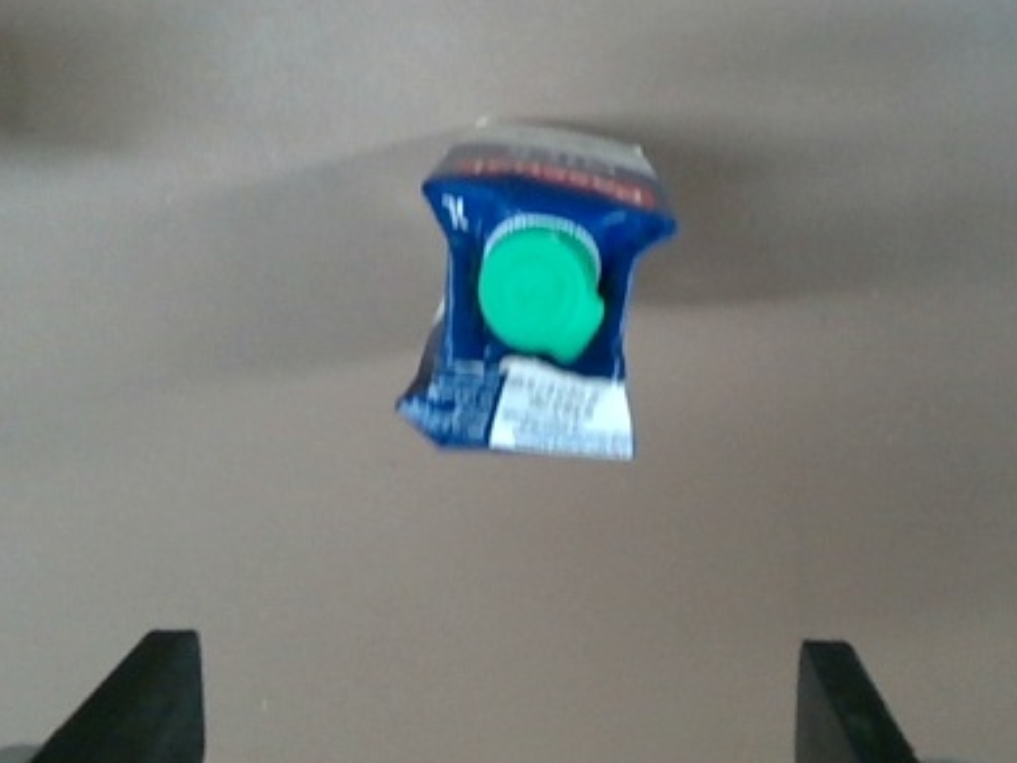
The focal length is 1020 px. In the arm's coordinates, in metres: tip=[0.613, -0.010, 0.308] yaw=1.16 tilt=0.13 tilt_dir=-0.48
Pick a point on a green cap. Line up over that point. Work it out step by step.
Green cap: pixel (537, 288)
Going straight down, the gripper lands at: (530, 451)
Offset right in the image: about 0.003 m
Offset up in the image: about 0.046 m
Image right, in the arm's axes = (cos(yaw), sin(yaw)) = (cos(1.16), sin(1.16)) = (0.399, 0.917)
Image up, in the arm's axes = (-sin(yaw), cos(yaw)) = (-0.917, 0.399)
Move = offset right * image right + offset up * image up = 0.003 * (0.399, 0.917) + 0.046 * (-0.917, 0.399) = (-0.041, 0.021) m
Target = tip + move = (0.613, -0.010) + (-0.041, 0.021) = (0.572, 0.011) m
Length of the move = sqrt((-0.041)^2 + 0.021^2) = 0.046 m
Already lined up (within 0.02 m)? 0.046 >= 0.02, so no
